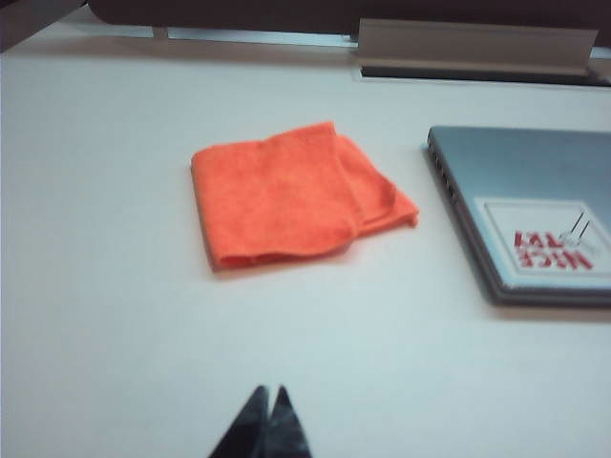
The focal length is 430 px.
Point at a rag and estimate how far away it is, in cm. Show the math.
Position in the image: (286, 193)
Endpoints: (200, 215), (385, 176)
Apparent span = sqrt((385 - 200)^2 + (215 - 176)^2) = 189 px
Actual span ≈ 16.2 cm
Distance = focal length * actual span / apparent span = 430 * 16.2 / 189 = 36.9 cm
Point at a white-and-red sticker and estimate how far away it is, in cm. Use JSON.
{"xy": [544, 238], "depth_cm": 31.3}
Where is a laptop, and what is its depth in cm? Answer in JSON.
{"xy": [535, 173], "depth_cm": 38.4}
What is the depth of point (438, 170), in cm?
41.6
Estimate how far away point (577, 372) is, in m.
0.250
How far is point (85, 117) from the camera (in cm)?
47.6
